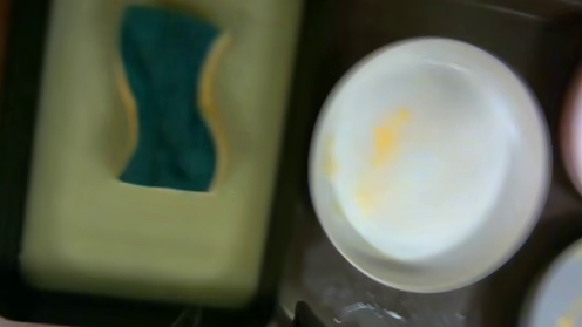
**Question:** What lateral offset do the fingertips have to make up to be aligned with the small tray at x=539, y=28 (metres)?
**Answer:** right 0.235 metres

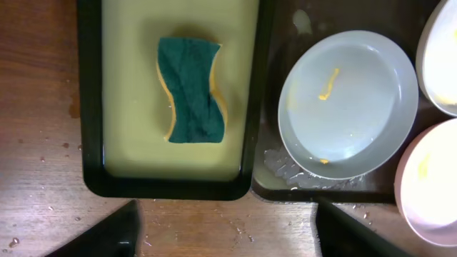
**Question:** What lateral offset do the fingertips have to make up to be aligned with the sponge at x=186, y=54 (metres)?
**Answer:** left 0.044 metres

